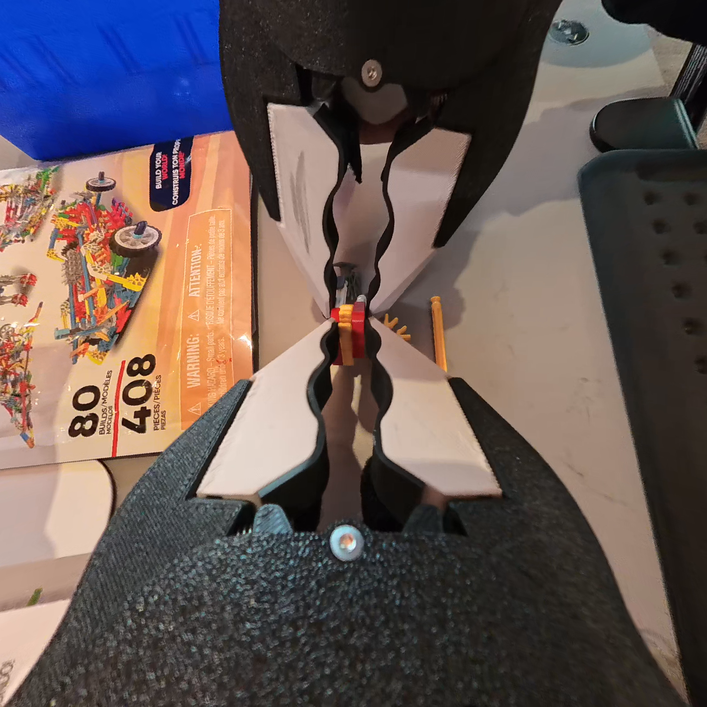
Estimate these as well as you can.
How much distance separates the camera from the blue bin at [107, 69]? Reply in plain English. The blue bin at [107, 69] has a depth from the camera of 0.200 m.
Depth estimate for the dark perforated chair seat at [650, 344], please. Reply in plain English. In camera coordinates, the dark perforated chair seat at [650, 344] has a depth of 0.164 m.
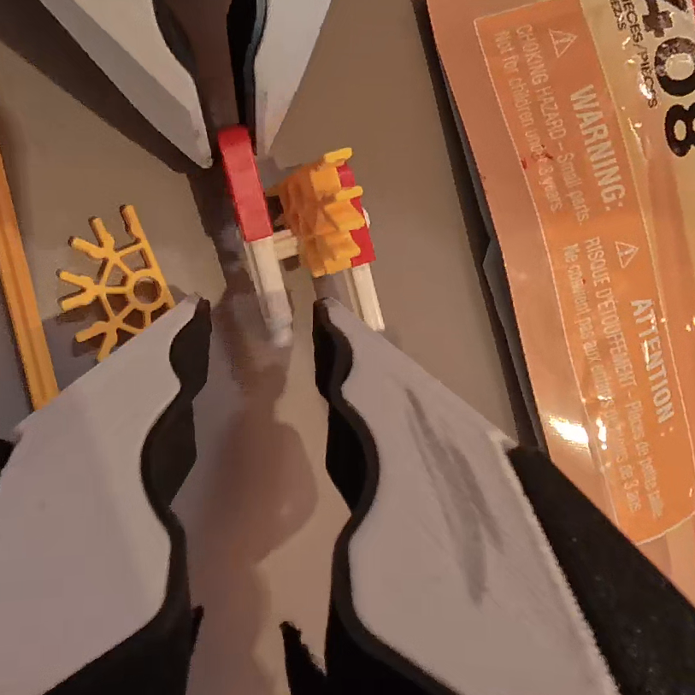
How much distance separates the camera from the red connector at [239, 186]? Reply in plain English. The red connector at [239, 186] has a depth from the camera of 0.145 m.
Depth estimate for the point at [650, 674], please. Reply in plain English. In camera coordinates, the point at [650, 674] has a depth of 0.069 m.
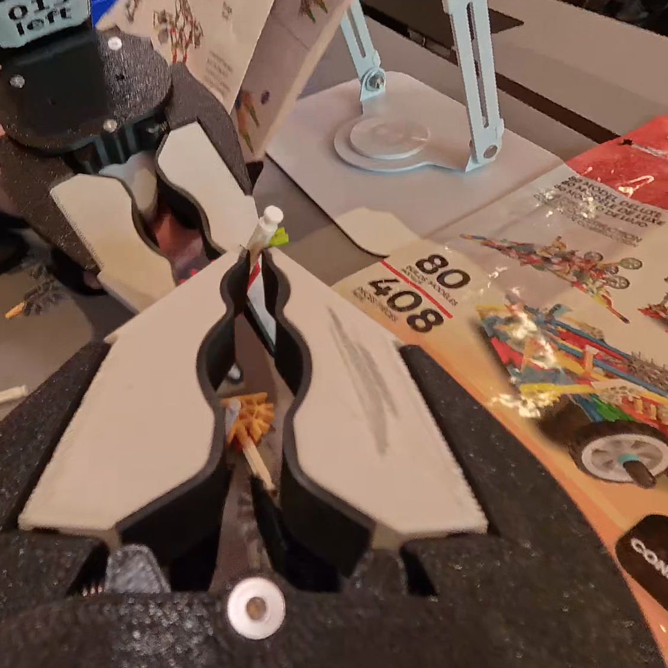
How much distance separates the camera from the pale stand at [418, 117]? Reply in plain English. The pale stand at [418, 117] has a depth from the camera of 0.406 m.
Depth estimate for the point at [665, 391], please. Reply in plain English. In camera coordinates, the point at [665, 391] has a depth of 0.246 m.
